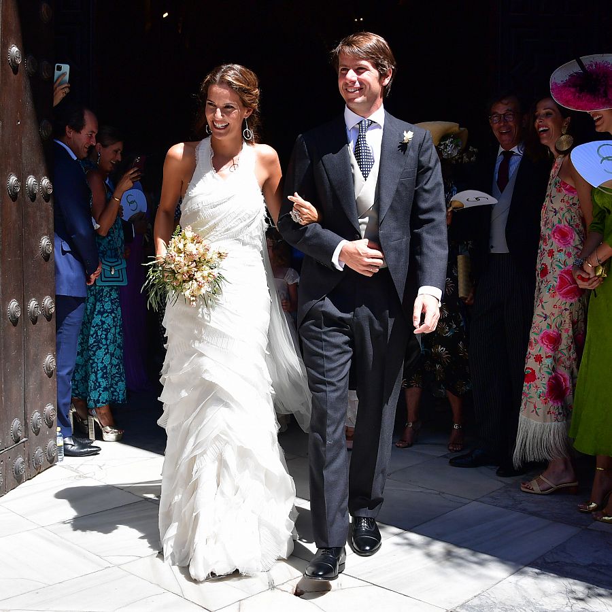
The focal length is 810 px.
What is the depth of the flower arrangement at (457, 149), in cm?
521.5
